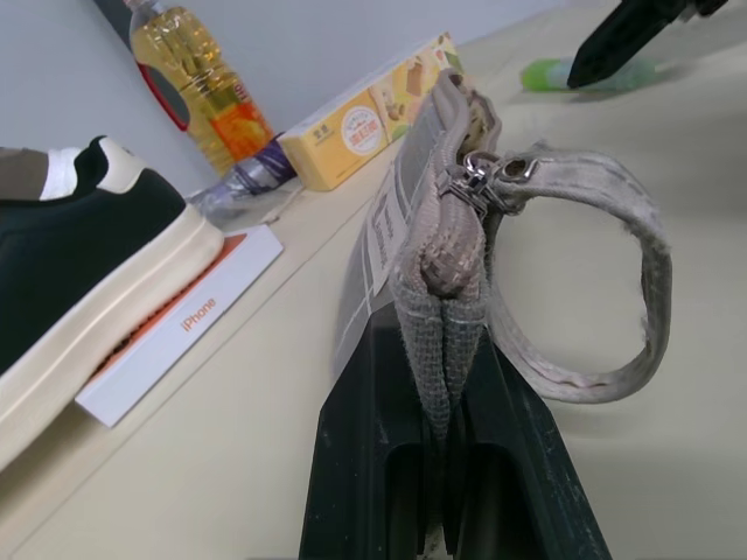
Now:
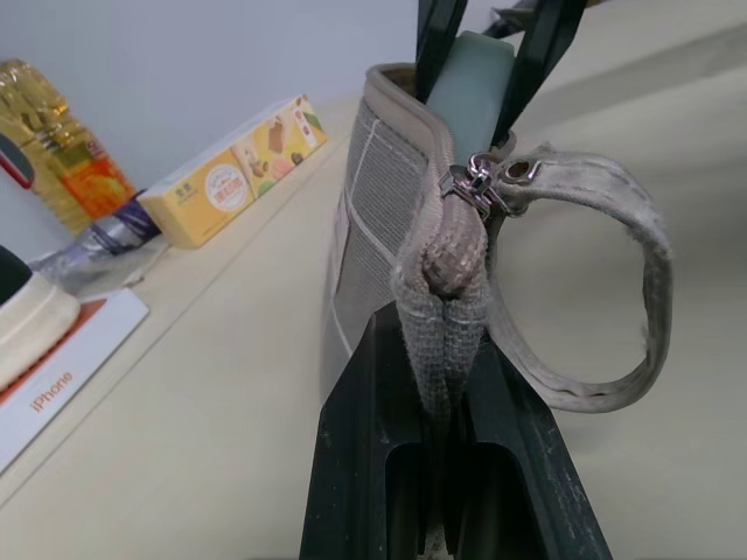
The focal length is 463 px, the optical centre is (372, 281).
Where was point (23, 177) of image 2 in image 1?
[181, 120]
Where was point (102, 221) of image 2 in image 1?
[244, 162]
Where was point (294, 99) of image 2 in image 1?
[435, 38]
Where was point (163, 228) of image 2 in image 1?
[299, 169]
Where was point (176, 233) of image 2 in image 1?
[311, 175]
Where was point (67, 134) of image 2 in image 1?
[217, 78]
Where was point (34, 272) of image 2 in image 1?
[188, 204]
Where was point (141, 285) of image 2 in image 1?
[277, 223]
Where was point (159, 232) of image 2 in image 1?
[294, 175]
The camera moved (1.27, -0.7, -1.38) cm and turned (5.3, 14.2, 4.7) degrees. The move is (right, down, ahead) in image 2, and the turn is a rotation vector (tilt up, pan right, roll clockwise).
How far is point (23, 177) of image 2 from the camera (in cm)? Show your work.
Same point in image 1: (181, 120)
Lens distortion: small
With the camera's turn undone = (181, 120) rotated by (-5.3, -14.2, -4.7) degrees = (23, 169)
Shift in y = 169 - 177 = -8 px, too small to triangulate
Depth: about 53.5 cm
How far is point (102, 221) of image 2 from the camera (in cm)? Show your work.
Same point in image 1: (244, 162)
Lens distortion: small
With the camera's turn undone = (244, 162) rotated by (-5.3, -14.2, -4.7) degrees = (104, 213)
Shift in y = 213 - 221 = -8 px, too small to triangulate
Depth: about 49.1 cm
